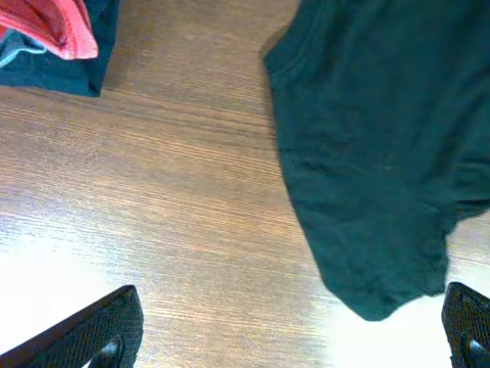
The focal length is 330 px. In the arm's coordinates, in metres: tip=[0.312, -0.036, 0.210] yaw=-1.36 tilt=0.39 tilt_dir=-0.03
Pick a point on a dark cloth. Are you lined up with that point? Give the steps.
Dark cloth: pixel (45, 72)
Spot straight below the gripper: (271, 201)
Offset right in the picture: about -0.170 m
Offset up in the picture: about 0.104 m
Picture right, in the arm's axes = (cos(yaw), sin(yaw)) = (cos(-1.36), sin(-1.36)) = (0.209, -0.978)
Picture up, in the arm's axes = (-sin(yaw), cos(yaw)) = (0.978, 0.209)
Move = offset right * picture right + offset up * picture up = -0.170 * (0.209, -0.978) + 0.104 * (0.978, 0.209) = (0.066, 0.188) m
Goal = tip + move = (0.312, -0.036) + (0.066, 0.188) = (0.378, 0.152) m
Length of the move = sqrt(0.066^2 + 0.188^2) = 0.199 m
Lined up (within 0.02 m)? 0.199 >= 0.02, so no
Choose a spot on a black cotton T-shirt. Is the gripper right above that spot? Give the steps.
Black cotton T-shirt: pixel (447, 98)
Spot straight below the gripper: (271, 201)
Offset right in the picture: about 0.171 m
Offset up in the picture: about 0.100 m
Picture right, in the arm's axes = (cos(yaw), sin(yaw)) = (cos(-1.36), sin(-1.36)) = (0.209, -0.978)
Picture up, in the arm's axes = (-sin(yaw), cos(yaw)) = (0.978, 0.209)
Move = offset right * picture right + offset up * picture up = 0.171 * (0.209, -0.978) + 0.100 * (0.978, 0.209) = (0.134, -0.146) m
Goal = tip + move = (0.312, -0.036) + (0.134, -0.146) = (0.446, -0.182) m
Length of the move = sqrt(0.134^2 + (-0.146)^2) = 0.198 m
Lined up (within 0.02 m)? 0.198 >= 0.02, so no
